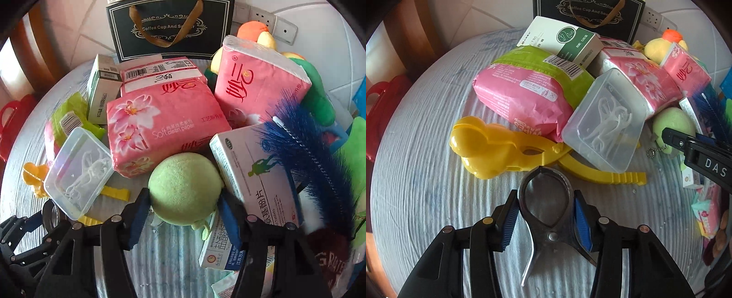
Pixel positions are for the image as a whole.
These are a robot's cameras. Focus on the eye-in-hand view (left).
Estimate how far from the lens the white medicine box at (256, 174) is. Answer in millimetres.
Its depth is about 103 mm.
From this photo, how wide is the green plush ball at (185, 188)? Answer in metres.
Best guess: 0.058 m.
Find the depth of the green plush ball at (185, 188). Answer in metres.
The camera is 0.098 m from the green plush ball at (185, 188).
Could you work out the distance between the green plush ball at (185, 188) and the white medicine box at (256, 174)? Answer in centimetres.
About 5.9 cm, straight-line.
